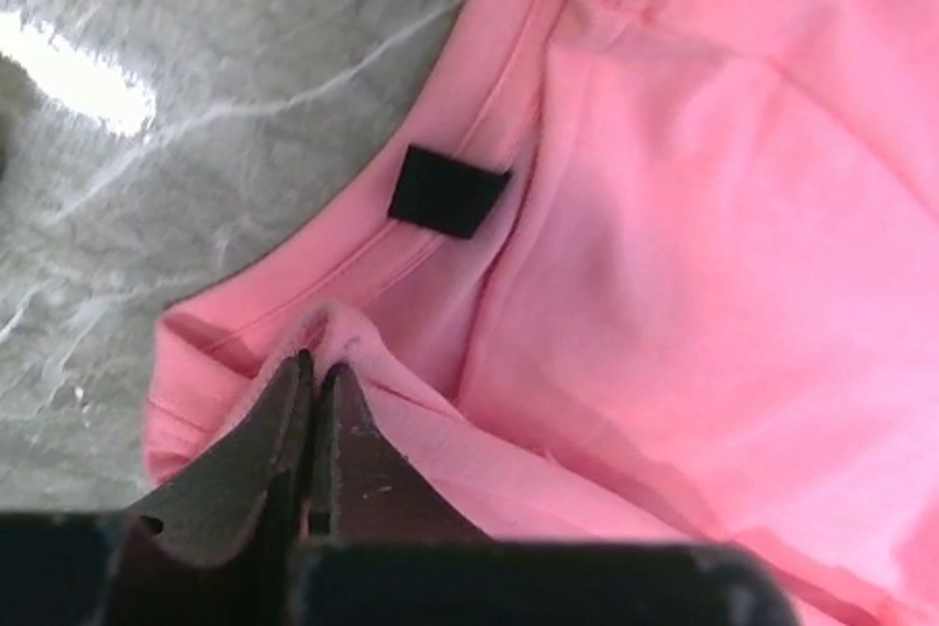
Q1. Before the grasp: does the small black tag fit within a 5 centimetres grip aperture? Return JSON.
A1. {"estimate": true}

